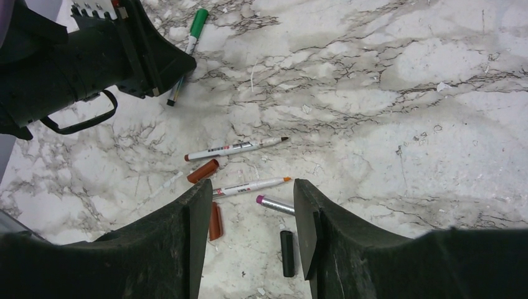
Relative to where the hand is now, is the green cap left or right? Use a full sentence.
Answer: Relative to the end effector, the green cap falls on the left.
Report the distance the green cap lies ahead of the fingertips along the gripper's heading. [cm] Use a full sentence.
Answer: Along the gripper's pointing direction, the green cap lies ahead of the fingertips by 29.5 cm.
